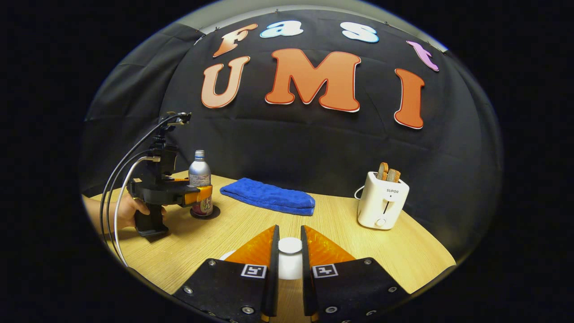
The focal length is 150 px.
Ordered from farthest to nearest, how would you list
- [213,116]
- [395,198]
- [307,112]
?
1. [213,116]
2. [307,112]
3. [395,198]

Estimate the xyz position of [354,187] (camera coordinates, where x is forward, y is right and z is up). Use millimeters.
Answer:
(597, 306, -114)

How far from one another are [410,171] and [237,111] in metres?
0.870

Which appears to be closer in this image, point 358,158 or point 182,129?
point 358,158

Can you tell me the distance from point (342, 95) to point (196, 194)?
2.032 ft

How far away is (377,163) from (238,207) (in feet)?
1.939

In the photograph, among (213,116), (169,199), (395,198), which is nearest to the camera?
(169,199)

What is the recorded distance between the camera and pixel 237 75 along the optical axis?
0.552 metres

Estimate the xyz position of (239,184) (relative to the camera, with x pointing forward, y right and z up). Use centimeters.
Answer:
(61.5, -21.6, -9.6)

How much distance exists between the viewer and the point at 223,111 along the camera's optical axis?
2.040ft

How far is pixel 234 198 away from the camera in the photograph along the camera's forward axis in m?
0.529

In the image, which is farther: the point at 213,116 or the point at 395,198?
the point at 213,116

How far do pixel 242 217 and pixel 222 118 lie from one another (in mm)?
543

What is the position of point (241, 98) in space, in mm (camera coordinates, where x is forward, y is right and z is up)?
(585, -220, 354)

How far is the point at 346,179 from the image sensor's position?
0.597m

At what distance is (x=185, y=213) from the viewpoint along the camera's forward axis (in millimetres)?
347

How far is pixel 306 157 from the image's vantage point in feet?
1.995

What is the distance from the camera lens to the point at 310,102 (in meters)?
0.530

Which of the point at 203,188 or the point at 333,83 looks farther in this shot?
the point at 333,83

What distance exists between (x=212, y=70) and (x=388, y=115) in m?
0.941

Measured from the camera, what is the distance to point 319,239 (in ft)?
0.381

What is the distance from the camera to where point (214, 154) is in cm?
71.3

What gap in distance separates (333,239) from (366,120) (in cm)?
50.0
